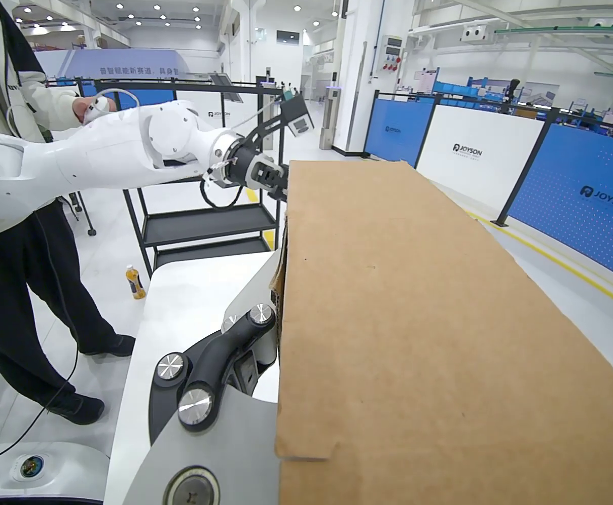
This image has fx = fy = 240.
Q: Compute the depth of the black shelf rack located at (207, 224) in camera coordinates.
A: Roughly 1.30 m from the viewpoint.
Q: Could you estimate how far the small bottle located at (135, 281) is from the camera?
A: About 1.31 m.
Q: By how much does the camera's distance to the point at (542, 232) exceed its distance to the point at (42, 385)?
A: Roughly 1.68 m.
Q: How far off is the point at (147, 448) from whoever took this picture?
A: Depth: 0.30 m.
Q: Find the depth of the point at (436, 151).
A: About 3.27 m.
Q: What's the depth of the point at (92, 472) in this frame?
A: That's 0.52 m.
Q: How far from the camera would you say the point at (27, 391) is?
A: Roughly 0.67 m.
